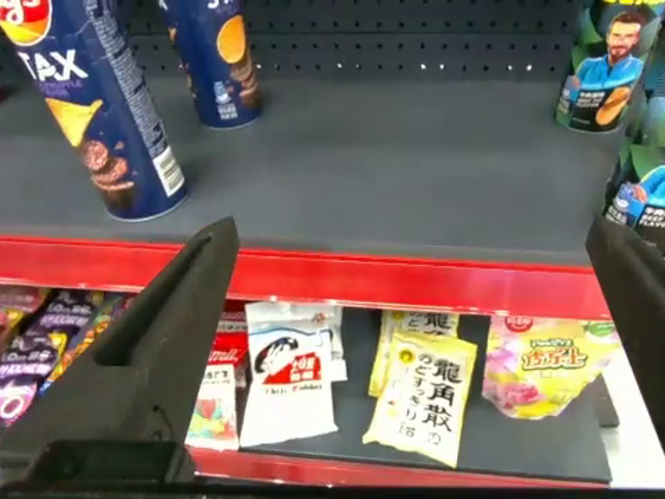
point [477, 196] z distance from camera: 370 mm
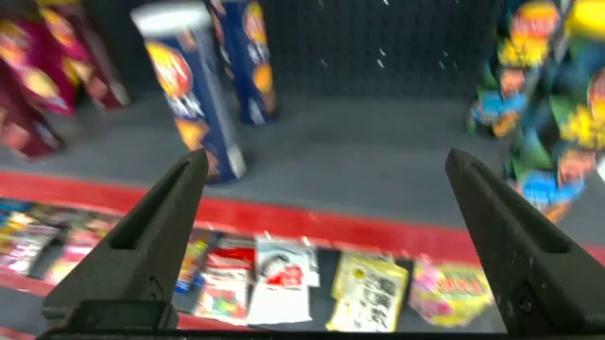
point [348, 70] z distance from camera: 574 mm
